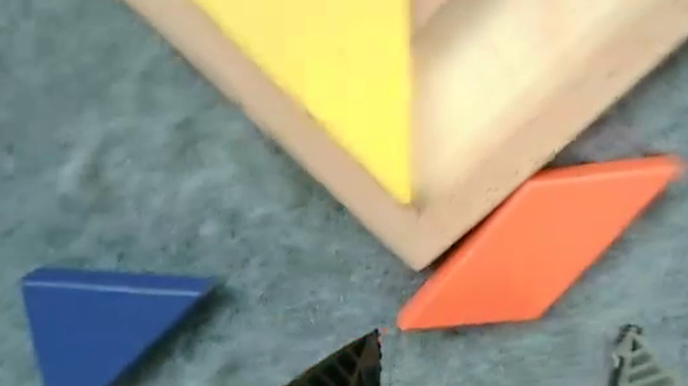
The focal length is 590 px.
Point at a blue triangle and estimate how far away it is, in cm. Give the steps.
Pixel: (98, 329)
Endpoints: (54, 268), (139, 359)
Apparent span = √((139 − 54)² + (359 − 268)²) = 125 px
True span ≈ 3.1 cm
Depth = focal length × true span / apparent span = 590 × 3.1 / 125 = 14.6 cm
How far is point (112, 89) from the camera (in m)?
0.133
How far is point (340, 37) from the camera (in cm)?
12.1
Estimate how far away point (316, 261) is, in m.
0.148
